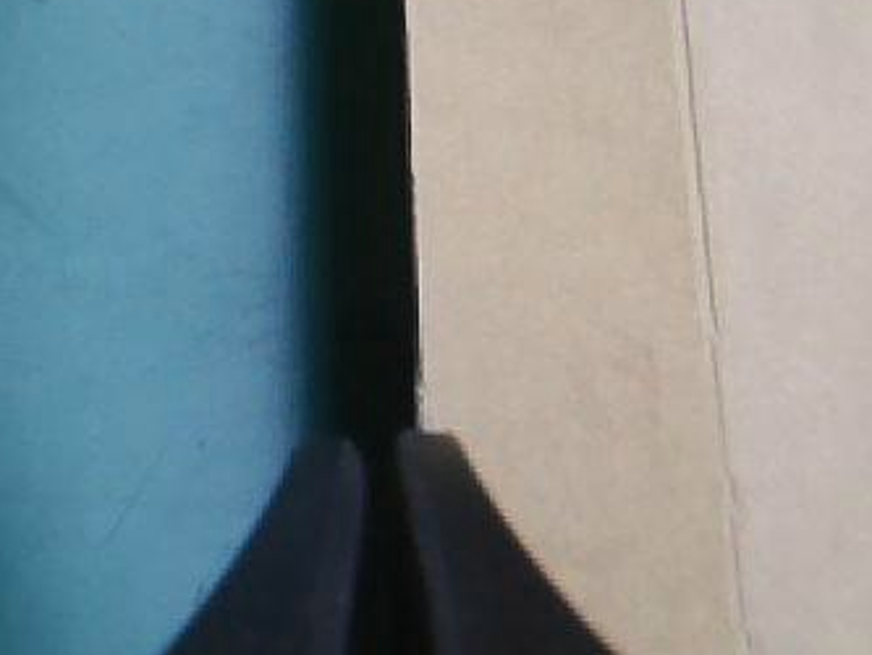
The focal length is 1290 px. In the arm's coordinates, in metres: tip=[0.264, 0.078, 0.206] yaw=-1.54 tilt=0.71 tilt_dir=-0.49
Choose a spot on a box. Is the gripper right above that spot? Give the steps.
Box: at (849, 231)
Spot straight below the gripper: (90, 524)
Error right in the picture ≈ 0.196 m
Error up in the picture ≈ 0.067 m
Picture right, in the arm's axes = (cos(yaw), sin(yaw)) = (cos(-1.54), sin(-1.54)) = (0.031, -1.000)
Picture up, in the arm's axes = (-sin(yaw), cos(yaw)) = (1.000, 0.031)
Move = error right · picture right + error up · picture up = 0.196 · (0.031, -1.000) + 0.067 · (1.000, 0.031) = (0.073, -0.194) m
New position = tip + move = (0.264, 0.078) + (0.073, -0.194) = (0.337, -0.116) m
Distance to move = √(0.073² + (-0.194)²) = 0.207 m
Lined up (within 0.02 m)? 0.207 ≥ 0.02, so no
